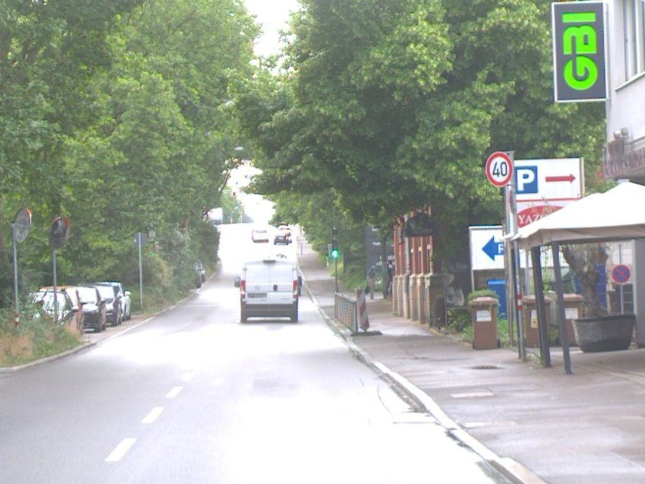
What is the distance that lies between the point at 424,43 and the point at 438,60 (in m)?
1.06

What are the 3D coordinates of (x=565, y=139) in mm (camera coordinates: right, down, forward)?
(5973, -2502, 61299)

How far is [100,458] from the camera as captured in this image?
2124 centimetres

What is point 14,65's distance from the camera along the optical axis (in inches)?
2087

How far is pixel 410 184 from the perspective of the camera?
62.3 meters

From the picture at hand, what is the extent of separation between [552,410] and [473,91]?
3462cm

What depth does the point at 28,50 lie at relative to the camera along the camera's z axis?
56.6 metres

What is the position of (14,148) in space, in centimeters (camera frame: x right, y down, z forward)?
(-697, -210, 5628)

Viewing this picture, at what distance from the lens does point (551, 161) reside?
2052 inches

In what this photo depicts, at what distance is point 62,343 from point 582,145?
14.8m

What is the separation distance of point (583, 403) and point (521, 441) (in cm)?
552

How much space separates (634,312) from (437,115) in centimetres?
1747

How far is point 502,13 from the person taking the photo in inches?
2429

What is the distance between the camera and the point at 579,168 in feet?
171

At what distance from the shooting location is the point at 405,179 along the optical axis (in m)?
62.6

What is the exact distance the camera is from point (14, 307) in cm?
5781

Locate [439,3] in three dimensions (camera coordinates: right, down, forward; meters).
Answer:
(2.82, -5.72, 60.50)

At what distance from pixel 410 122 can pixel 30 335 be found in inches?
619
